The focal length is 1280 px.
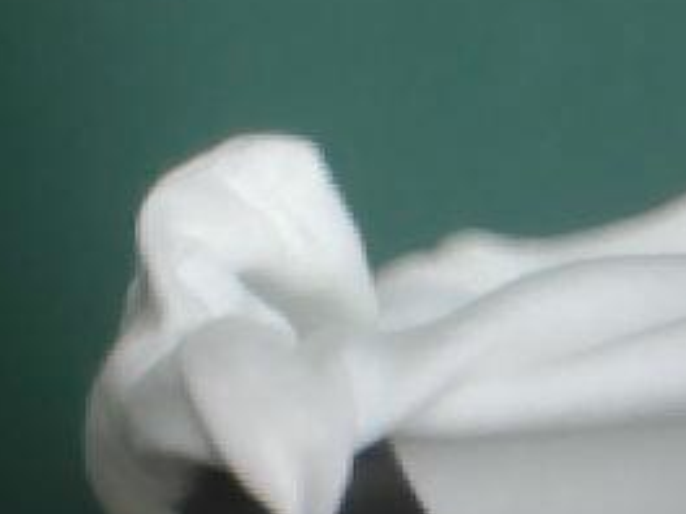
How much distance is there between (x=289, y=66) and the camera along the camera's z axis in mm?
396

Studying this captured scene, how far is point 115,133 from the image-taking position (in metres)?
0.39

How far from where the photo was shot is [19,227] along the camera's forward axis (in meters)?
0.38

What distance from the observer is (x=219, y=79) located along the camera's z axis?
1.291ft

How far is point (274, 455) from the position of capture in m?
0.11

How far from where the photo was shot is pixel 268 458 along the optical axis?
10.9 cm

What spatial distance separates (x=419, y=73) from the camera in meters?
0.40

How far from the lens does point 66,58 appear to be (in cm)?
39.1

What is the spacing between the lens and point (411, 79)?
1.305ft
